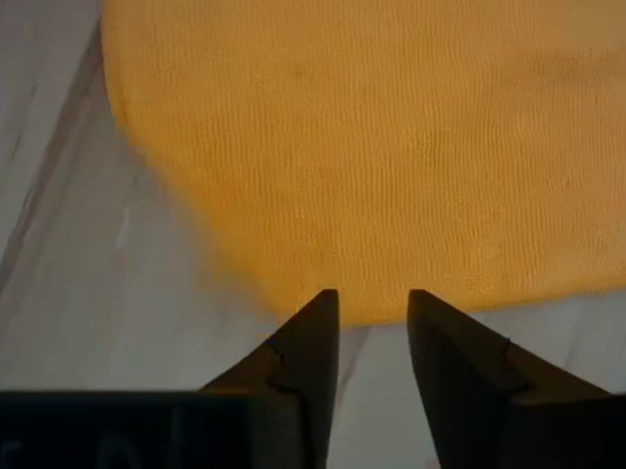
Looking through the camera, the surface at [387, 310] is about 16.9 centimeters away.
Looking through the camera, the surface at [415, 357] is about 9.4 centimeters away.
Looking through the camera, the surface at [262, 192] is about 16.2 centimeters away.
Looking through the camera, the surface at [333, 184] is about 16.5 centimeters away.
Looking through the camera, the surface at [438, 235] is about 17.1 centimeters away.
